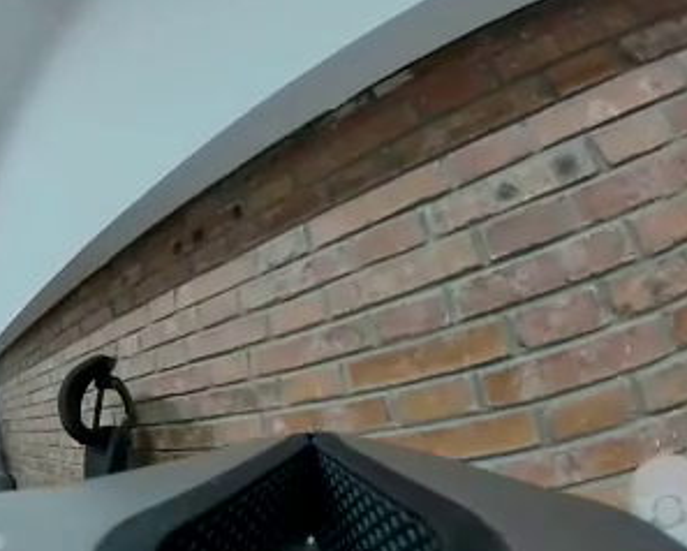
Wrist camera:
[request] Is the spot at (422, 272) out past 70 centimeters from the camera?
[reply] no
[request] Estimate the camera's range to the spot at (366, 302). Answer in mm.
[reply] 507 millimeters
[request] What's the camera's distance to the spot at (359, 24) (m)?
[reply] 0.394 meters
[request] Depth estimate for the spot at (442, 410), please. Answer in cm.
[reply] 44.0 centimeters
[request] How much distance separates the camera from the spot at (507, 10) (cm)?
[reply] 39.1 centimeters
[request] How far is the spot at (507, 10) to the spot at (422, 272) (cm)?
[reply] 39.0 centimeters
